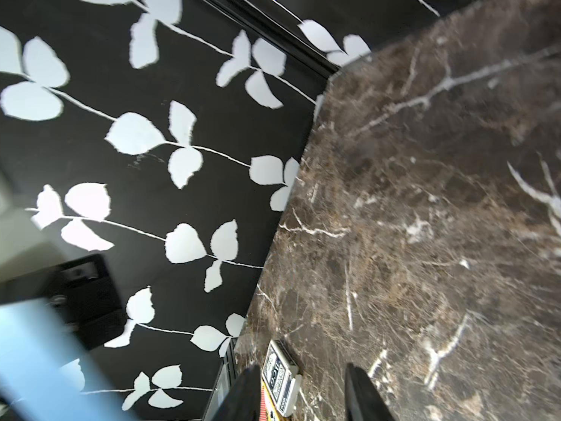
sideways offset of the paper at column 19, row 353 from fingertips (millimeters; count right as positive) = -169
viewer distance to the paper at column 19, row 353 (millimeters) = 152
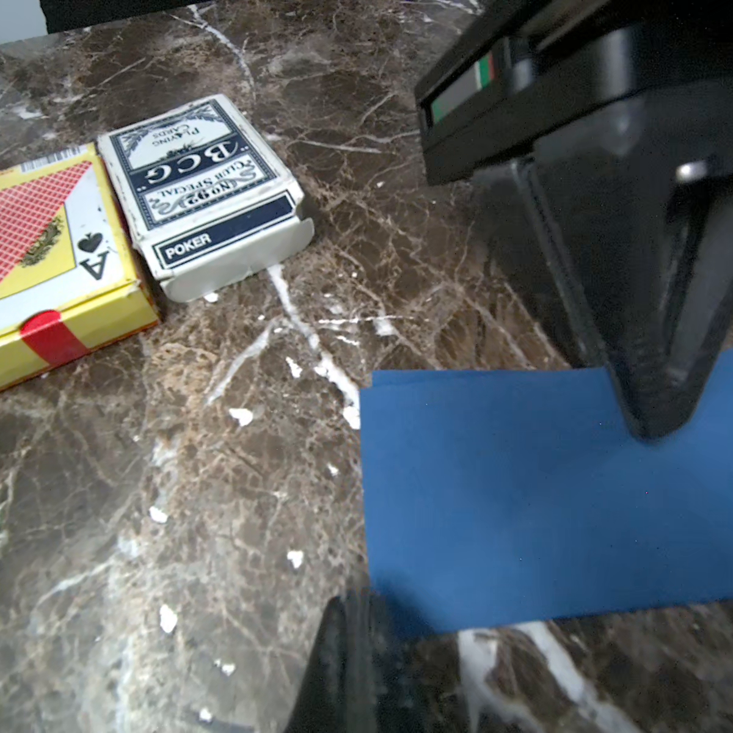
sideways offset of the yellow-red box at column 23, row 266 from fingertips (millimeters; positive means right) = -121
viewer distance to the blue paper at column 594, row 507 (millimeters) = 108
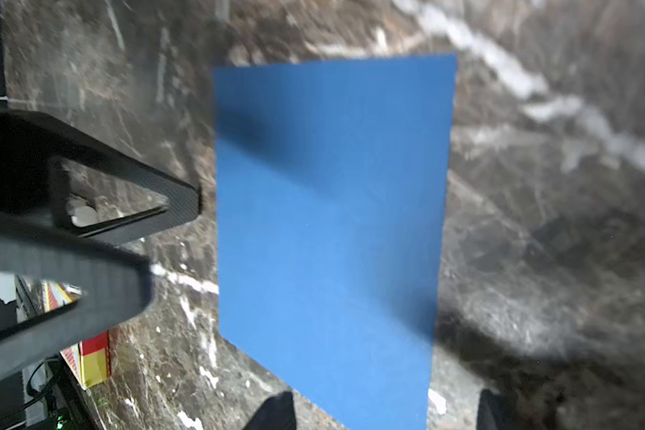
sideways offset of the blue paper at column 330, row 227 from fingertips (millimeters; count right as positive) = -18
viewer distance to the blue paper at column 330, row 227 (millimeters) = 133
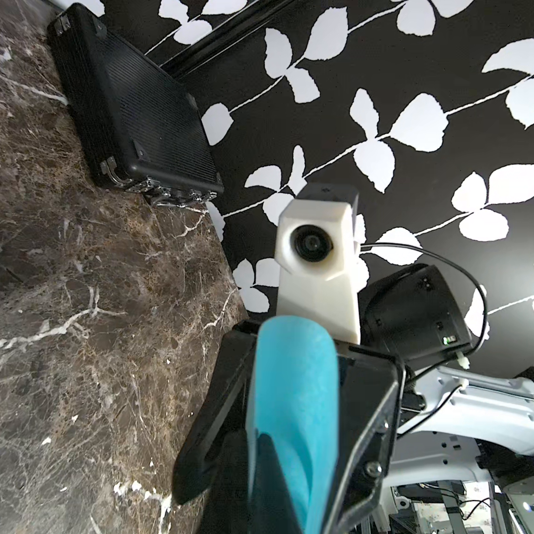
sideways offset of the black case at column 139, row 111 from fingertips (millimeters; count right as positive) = -156
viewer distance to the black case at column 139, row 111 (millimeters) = 427
